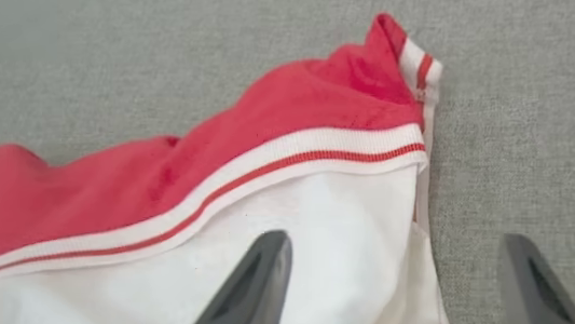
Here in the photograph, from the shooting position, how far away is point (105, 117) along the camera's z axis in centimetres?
28.1

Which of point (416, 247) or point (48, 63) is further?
point (48, 63)

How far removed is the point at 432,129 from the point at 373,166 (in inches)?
1.77

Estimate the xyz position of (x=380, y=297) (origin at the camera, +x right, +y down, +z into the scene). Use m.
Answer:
(0.025, 0.037, 0.143)

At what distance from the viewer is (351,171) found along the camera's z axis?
16.4 cm

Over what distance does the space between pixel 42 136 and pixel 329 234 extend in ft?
0.643

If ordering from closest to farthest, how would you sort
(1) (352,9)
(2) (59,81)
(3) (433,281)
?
(3) (433,281) → (1) (352,9) → (2) (59,81)

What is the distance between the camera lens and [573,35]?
195 mm

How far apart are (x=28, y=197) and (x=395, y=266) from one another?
0.147 meters

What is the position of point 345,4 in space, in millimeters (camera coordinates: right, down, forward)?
(28, -75, 256)

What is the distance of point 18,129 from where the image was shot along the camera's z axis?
308 millimetres

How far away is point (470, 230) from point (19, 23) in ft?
1.119

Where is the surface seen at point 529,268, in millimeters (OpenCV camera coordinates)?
(43, 19, 89)

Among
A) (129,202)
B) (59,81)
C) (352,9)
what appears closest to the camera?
(129,202)

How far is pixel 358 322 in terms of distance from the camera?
140 millimetres

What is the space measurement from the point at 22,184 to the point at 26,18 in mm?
205

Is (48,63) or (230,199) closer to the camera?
(230,199)

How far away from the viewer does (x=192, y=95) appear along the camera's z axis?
25.9 centimetres

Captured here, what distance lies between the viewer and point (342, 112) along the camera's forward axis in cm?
17.4

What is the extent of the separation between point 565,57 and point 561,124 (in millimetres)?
32

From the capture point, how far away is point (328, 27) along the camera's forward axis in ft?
0.821

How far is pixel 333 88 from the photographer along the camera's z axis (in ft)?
0.589

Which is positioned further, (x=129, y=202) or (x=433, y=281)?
(x=129, y=202)
